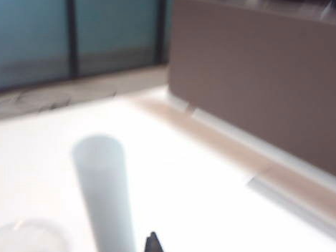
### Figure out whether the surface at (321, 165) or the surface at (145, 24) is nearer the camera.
The surface at (321, 165).

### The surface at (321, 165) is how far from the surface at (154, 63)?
121.1in.

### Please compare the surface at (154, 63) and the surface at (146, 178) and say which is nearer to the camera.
The surface at (146, 178).

